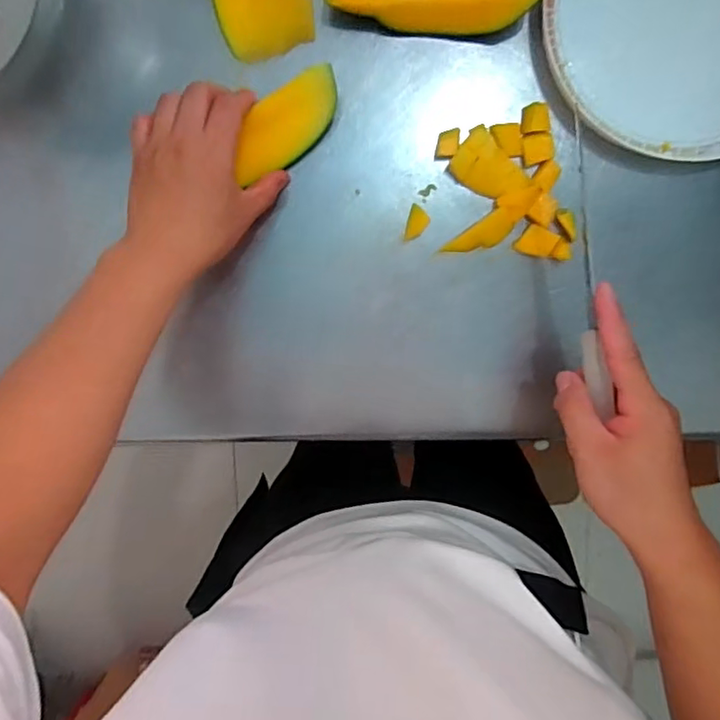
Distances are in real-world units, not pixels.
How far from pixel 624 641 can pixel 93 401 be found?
1.398ft

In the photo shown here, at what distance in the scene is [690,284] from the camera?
0.437 m

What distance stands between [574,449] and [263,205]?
0.260 meters

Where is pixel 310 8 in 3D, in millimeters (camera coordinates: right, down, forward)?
(-35, -251, 393)

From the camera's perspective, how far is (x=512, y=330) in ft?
1.465

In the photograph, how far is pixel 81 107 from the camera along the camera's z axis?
0.495 m

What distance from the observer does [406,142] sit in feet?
1.358

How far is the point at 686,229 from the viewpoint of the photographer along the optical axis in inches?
16.66

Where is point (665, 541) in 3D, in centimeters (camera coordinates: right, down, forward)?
(16.9, 9.9, 32.3)

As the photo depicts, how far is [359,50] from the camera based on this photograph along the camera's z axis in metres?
0.403

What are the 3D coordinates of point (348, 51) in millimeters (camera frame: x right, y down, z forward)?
(-9, -225, 404)

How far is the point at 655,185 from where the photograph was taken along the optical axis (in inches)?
16.28

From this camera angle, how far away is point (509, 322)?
445 millimetres

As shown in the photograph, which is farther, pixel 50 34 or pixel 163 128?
pixel 50 34

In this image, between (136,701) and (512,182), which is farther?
(512,182)

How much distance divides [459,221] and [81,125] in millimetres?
350

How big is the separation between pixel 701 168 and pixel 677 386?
6.53 inches

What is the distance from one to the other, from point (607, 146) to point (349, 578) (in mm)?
347

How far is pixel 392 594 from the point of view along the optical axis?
34.1 centimetres

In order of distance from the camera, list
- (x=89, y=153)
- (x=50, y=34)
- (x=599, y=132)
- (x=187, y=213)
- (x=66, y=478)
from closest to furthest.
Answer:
(x=66, y=478), (x=187, y=213), (x=599, y=132), (x=50, y=34), (x=89, y=153)

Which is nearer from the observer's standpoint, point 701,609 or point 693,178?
point 701,609

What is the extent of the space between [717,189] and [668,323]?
0.104 meters

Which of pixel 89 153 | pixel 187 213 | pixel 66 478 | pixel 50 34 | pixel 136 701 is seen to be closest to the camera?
pixel 136 701
